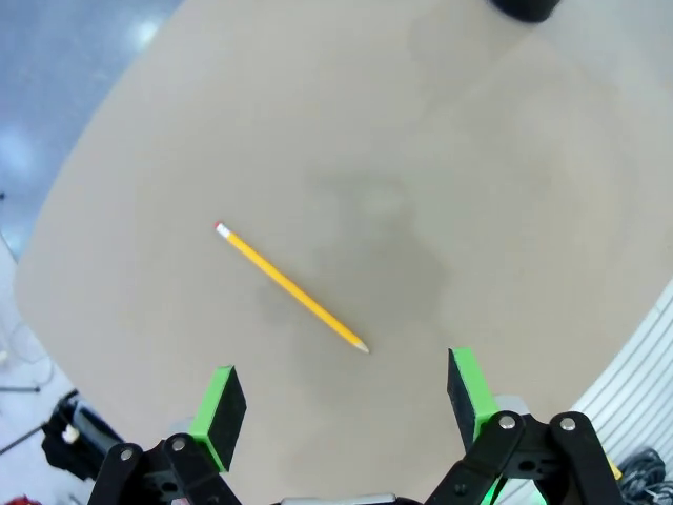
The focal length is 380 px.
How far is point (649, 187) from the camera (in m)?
0.299
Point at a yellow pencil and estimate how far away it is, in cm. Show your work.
Position in the image: (223, 230)
Edge pixels: (216, 225), (367, 351)
Size in pixels = sqrt((367 - 216)^2 + (351 - 225)^2) = 197 px
Actual size ≈ 18.2 cm
Distance = focal length * actual size / size in pixels = 380 * 18.2 / 197 = 35.1 cm
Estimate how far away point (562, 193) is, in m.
0.312
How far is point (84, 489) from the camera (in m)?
1.554
